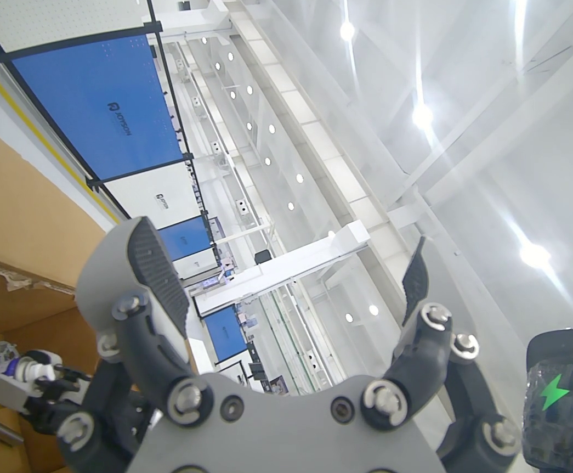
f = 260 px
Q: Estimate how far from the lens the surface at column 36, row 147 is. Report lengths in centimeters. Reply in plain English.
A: The distance from the camera to the surface at column 36, row 147 is 181.1 cm.
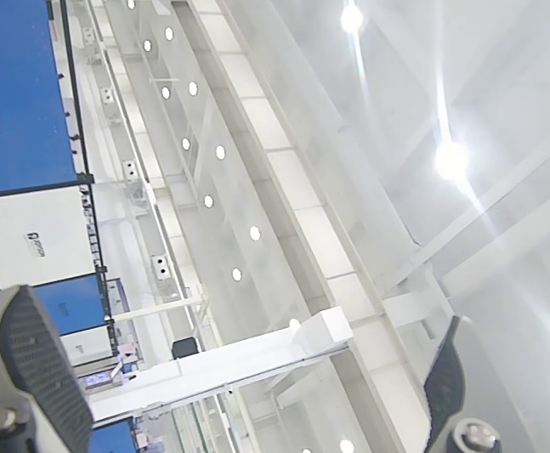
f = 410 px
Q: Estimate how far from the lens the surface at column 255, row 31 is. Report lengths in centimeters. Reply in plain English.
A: The distance from the camera to the surface at column 255, row 31 is 698.3 cm.
